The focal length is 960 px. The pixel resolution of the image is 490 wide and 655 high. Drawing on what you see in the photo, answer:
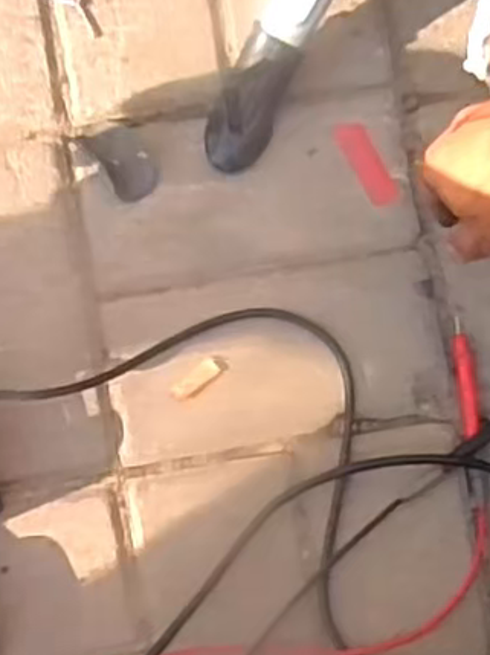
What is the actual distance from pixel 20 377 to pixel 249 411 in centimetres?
13.0

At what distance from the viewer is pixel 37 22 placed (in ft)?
1.915

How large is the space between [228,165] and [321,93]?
0.232ft

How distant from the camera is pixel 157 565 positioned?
1.787 feet

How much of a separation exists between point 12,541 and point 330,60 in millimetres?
333

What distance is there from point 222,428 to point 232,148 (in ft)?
0.529

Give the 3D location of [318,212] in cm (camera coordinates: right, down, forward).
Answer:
(4.3, -6.7, 57.0)

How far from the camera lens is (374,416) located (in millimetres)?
554

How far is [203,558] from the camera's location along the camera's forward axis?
54.5 centimetres

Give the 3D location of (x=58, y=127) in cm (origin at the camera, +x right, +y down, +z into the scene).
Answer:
(-10.7, -11.5, 57.7)

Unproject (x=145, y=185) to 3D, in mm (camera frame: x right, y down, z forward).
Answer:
(-56, -81, 564)

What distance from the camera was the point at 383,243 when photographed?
57.1cm

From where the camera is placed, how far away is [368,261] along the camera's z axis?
0.569m

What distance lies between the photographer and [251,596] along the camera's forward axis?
54.2 centimetres

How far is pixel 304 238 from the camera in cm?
56.8

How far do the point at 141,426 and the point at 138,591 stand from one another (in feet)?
0.306

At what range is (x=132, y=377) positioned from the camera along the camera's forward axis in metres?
0.554

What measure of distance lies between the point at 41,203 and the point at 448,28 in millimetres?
268
